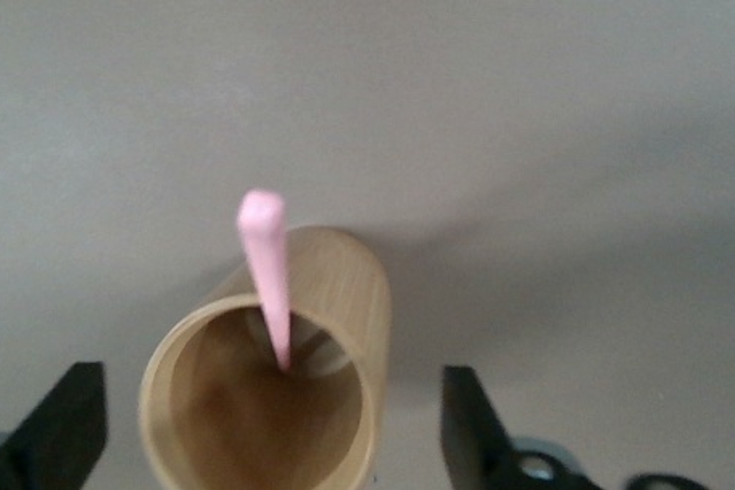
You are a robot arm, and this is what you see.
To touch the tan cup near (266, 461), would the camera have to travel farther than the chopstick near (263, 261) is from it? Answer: Yes.
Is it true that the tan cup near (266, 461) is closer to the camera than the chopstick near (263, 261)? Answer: No.
